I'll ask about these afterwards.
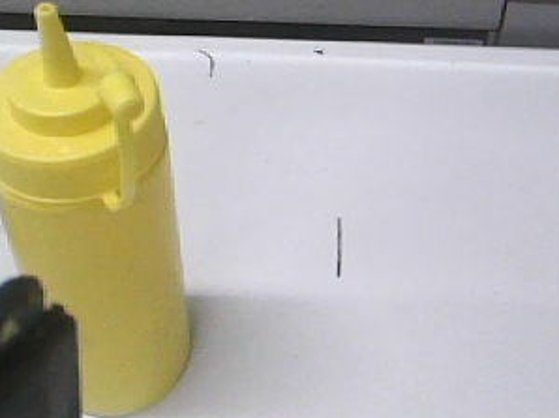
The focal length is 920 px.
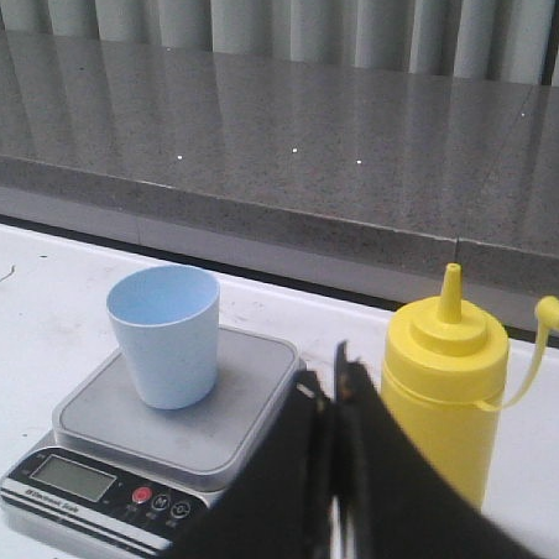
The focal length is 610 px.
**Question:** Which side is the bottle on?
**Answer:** Right.

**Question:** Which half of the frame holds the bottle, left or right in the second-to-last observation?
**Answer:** Left.

